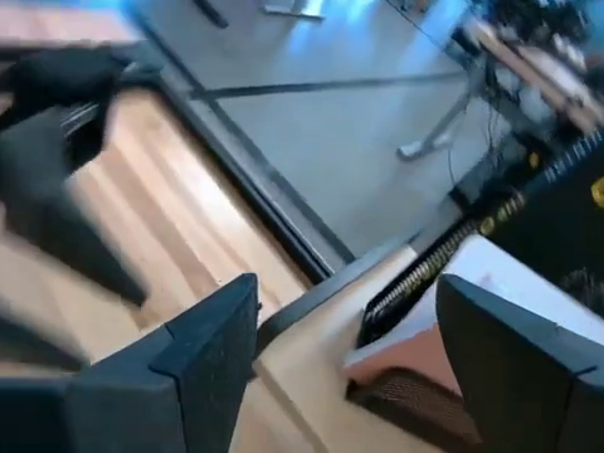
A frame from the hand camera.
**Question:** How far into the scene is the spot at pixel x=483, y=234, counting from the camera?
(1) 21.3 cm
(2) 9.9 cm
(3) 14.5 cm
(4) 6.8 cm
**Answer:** (1) 21.3 cm

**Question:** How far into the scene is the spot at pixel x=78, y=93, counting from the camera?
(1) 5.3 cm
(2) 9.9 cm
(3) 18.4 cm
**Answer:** (3) 18.4 cm

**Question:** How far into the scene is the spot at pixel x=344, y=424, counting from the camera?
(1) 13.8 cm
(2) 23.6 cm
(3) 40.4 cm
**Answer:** (2) 23.6 cm

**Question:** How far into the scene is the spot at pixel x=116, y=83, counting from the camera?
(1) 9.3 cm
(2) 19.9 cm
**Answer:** (2) 19.9 cm

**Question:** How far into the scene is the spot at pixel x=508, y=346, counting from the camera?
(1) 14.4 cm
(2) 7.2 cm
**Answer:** (2) 7.2 cm

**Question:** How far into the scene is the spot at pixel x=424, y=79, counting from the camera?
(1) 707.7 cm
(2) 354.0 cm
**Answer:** (2) 354.0 cm

